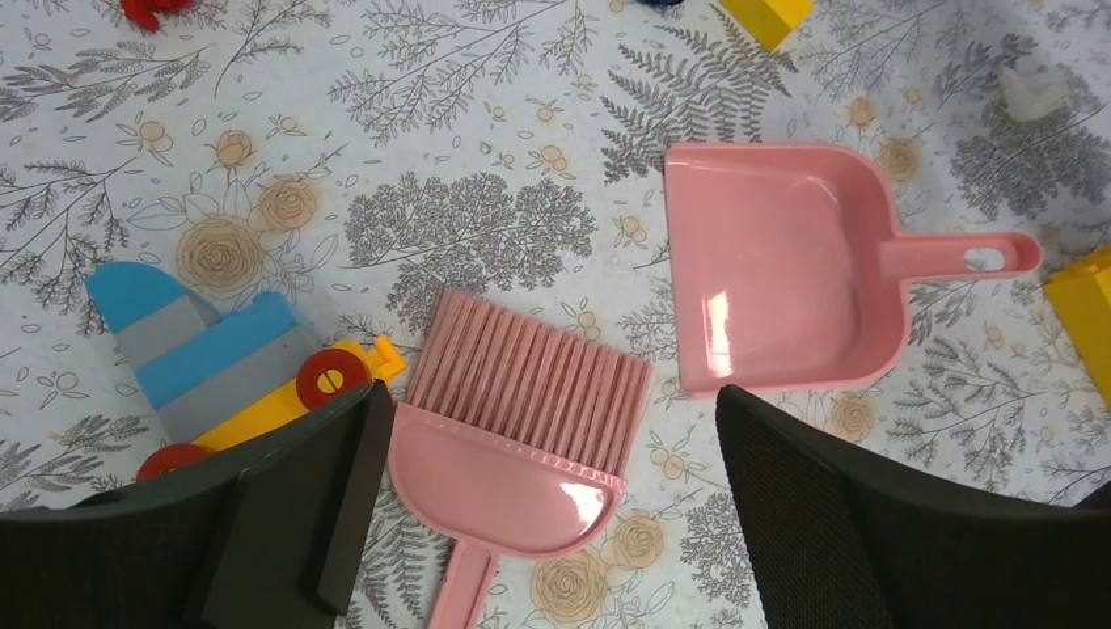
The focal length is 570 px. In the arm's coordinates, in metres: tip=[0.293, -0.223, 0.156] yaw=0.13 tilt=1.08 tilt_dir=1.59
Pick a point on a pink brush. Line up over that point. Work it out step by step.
Pink brush: at (519, 412)
Where the gripper would land: (496, 410)
Error right in the image ≈ 0.011 m
Error up in the image ≈ 0.000 m
Image right, in the arm's axes = (cos(yaw), sin(yaw)) = (cos(0.13), sin(0.13)) = (0.992, 0.130)
Image up, in the arm's axes = (-sin(yaw), cos(yaw)) = (-0.130, 0.992)
Move = error right · image right + error up · image up = 0.011 · (0.992, 0.130) + 0.000 · (-0.130, 0.992) = (0.011, 0.001) m
Goal = tip + move = (0.293, -0.223) + (0.011, 0.001) = (0.304, -0.222) m
Length of the move = √(0.011² + 0.001²) = 0.011 m
Lined up to begin with (within 0.02 m)? 0.011 < 0.02, so yes
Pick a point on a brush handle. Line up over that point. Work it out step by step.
Brush handle: at (472, 566)
Where the gripper would land: (496, 410)
Error right in the image ≈ -0.010 m
Error up in the image ≈ -0.074 m
Image right, in the arm's axes = (cos(yaw), sin(yaw)) = (cos(0.13), sin(0.13)) = (0.992, 0.130)
Image up, in the arm's axes = (-sin(yaw), cos(yaw)) = (-0.130, 0.992)
Move = error right · image right + error up · image up = -0.010 · (0.992, 0.130) + (-0.074) · (-0.130, 0.992) = (0.000, -0.075) m
Goal = tip + move = (0.293, -0.223) + (0.000, -0.075) = (0.293, -0.298) m
Length of the move = √(0.000² + (-0.075)²) = 0.075 m
Lined up to begin with (within 0.02 m)? 0.075 ≥ 0.02, so no
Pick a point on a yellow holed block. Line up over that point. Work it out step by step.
Yellow holed block: at (1077, 288)
Where the gripper would land: (496, 410)
Error right in the image ≈ 0.362 m
Error up in the image ≈ 0.078 m
Image right, in the arm's axes = (cos(yaw), sin(yaw)) = (cos(0.13), sin(0.13)) = (0.992, 0.130)
Image up, in the arm's axes = (-sin(yaw), cos(yaw)) = (-0.130, 0.992)
Move = error right · image right + error up · image up = 0.362 · (0.992, 0.130) + 0.078 · (-0.130, 0.992) = (0.349, 0.124) m
Goal = tip + move = (0.293, -0.223) + (0.349, 0.124) = (0.642, -0.099) m
Length of the move = √(0.349² + 0.124²) = 0.370 m
Lined up to begin with (within 0.02 m)? 0.370 ≥ 0.02, so no
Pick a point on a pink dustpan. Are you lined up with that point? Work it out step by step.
Pink dustpan: at (797, 258)
Where the gripper would land: (496, 410)
Error right in the image ≈ 0.177 m
Error up in the image ≈ 0.092 m
Image right, in the arm's axes = (cos(yaw), sin(yaw)) = (cos(0.13), sin(0.13)) = (0.992, 0.130)
Image up, in the arm's axes = (-sin(yaw), cos(yaw)) = (-0.130, 0.992)
Move = error right · image right + error up · image up = 0.177 · (0.992, 0.130) + 0.092 · (-0.130, 0.992) = (0.164, 0.114) m
Goal = tip + move = (0.293, -0.223) + (0.164, 0.114) = (0.457, -0.109) m
Length of the move = √(0.164² + 0.114²) = 0.200 m
Lined up (within 0.02 m)? 0.200 ≥ 0.02, so no
